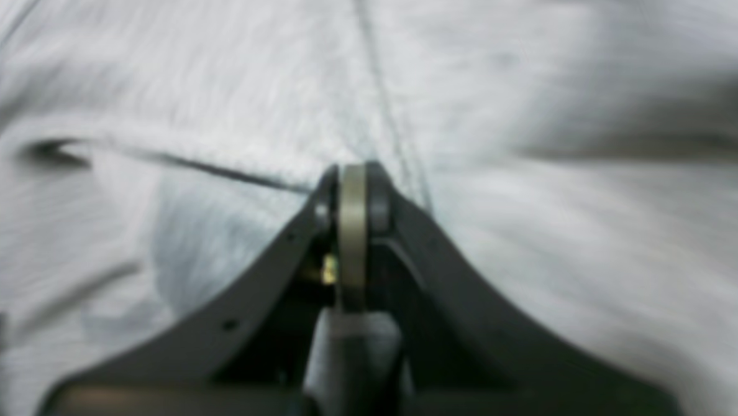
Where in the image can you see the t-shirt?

<520, 244>

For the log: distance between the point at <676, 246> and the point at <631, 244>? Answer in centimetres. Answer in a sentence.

The straight-line distance between the point at <676, 246> and the point at <631, 244> is 1.1 cm.

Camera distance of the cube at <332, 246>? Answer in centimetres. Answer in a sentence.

I can't find the cube in this picture.

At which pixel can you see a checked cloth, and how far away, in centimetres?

I'd need a view that shows the checked cloth, and this one doesn't.

